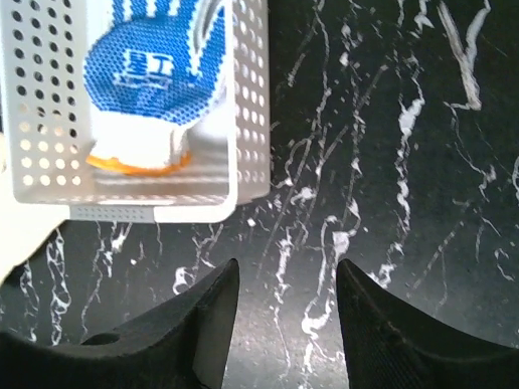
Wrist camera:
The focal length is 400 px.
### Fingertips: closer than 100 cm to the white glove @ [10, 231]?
yes

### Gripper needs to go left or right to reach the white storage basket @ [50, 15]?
left

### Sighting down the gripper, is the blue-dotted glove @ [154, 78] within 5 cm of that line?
no

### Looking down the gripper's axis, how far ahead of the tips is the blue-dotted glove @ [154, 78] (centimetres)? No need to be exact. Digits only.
22

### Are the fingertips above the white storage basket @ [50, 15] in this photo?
no

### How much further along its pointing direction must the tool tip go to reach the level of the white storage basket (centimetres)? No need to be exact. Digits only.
28

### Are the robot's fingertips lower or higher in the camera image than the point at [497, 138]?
lower

